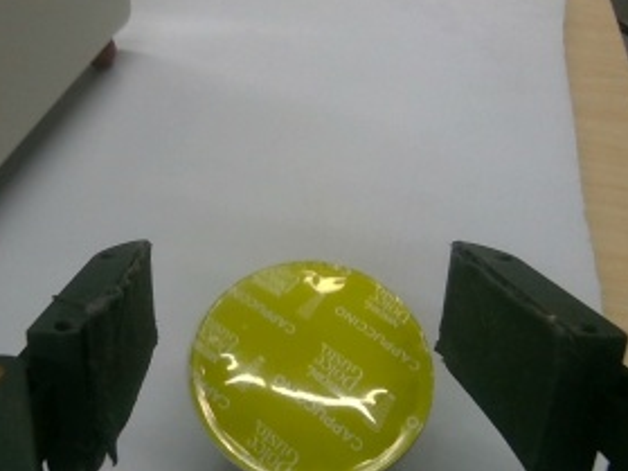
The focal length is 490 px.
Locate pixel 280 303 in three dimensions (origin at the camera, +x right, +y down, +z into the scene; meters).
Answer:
(-0.008, 0.016, 0.115)

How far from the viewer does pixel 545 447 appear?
2.94 inches

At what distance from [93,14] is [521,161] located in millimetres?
190

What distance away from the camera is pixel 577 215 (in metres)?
0.192

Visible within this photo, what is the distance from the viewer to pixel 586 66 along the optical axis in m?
0.285

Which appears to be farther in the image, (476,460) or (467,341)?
(476,460)

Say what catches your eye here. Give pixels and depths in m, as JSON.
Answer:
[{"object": "yellow foil lid", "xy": [314, 375], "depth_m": 0.105}]

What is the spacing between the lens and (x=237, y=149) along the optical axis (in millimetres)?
204

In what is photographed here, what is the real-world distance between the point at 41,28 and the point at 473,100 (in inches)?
7.27

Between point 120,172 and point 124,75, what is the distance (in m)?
0.070

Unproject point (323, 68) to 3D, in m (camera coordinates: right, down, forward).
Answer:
(0.004, -0.082, 0.244)

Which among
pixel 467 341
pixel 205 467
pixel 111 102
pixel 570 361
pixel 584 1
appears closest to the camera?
pixel 570 361

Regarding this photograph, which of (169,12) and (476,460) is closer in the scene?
(476,460)

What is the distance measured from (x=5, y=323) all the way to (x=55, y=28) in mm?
114

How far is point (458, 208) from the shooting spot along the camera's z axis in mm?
190

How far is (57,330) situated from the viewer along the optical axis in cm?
6.5

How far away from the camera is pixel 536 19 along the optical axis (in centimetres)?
28.2

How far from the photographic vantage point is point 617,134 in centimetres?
24.9
